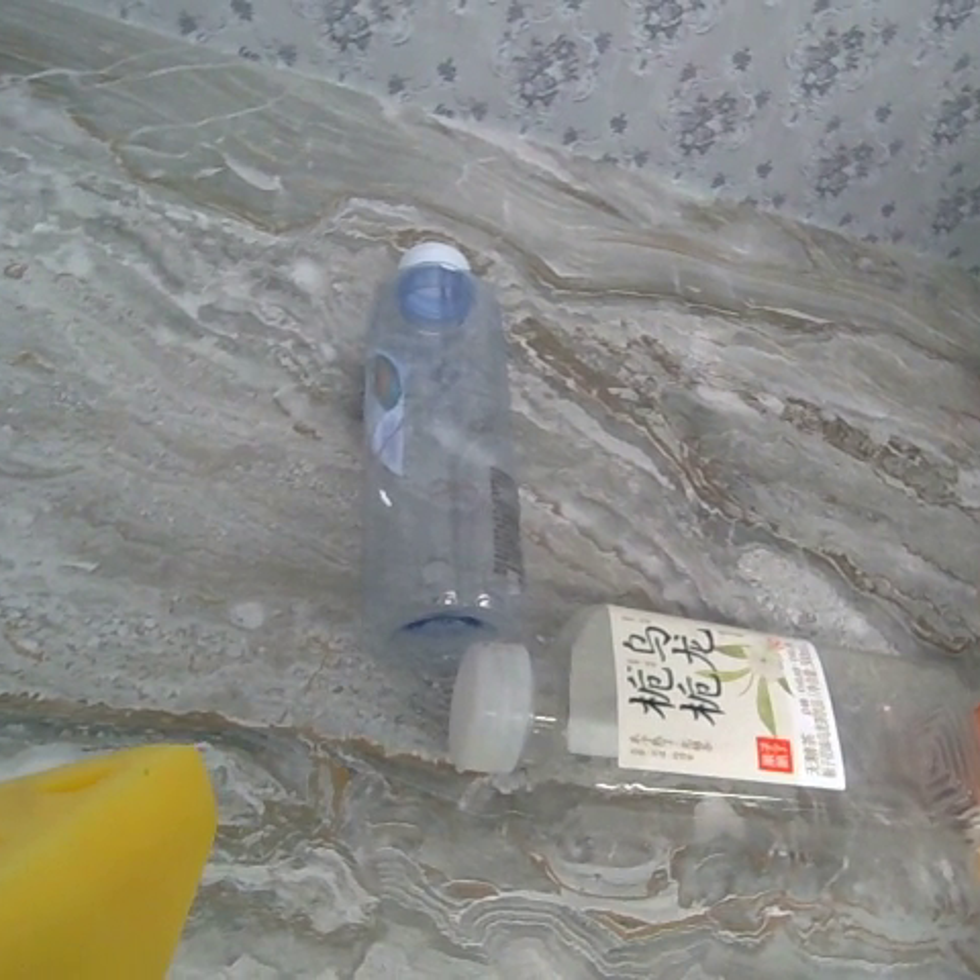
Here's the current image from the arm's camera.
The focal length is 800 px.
**To make the blue cap at pixel (435,258) bump the white label at pixel (689,705) by a sideways shove, should the shove go leftward or rightward, as the camera sees it?
1. rightward
2. leftward**
1

**Would choosing the white label at pixel (689,705) be an error if the request was for whichever of the white label at pixel (689,705) and the blue cap at pixel (435,258) is further right in the image?
1. no
2. yes**
1

**Treating the image as a 2D array with row 0 at the bottom, is the blue cap at pixel (435,258) in a lower-numbered row than the white label at pixel (689,705)?
1. no
2. yes**
1

